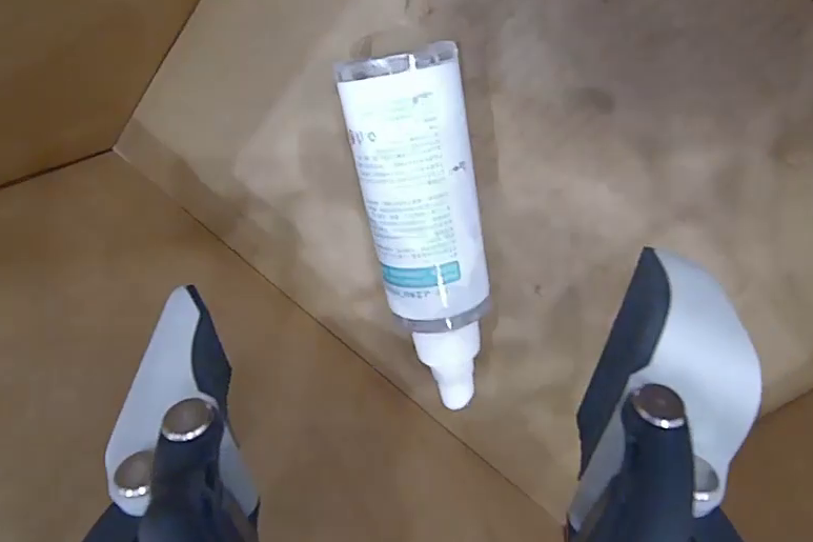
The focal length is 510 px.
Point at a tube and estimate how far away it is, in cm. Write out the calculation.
Pixel: (410, 188)
Opposite edges: (373, 238), (479, 219)
Size in the image = √((479 - 373)² + (238 - 219)²) = 108 px
True size ≈ 3.8 cm
Depth = focal length × true size / size in the image = 510 × 3.8 / 108 = 17.9 cm
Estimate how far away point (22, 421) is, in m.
0.124
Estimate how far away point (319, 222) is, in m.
0.214
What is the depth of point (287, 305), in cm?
22.7
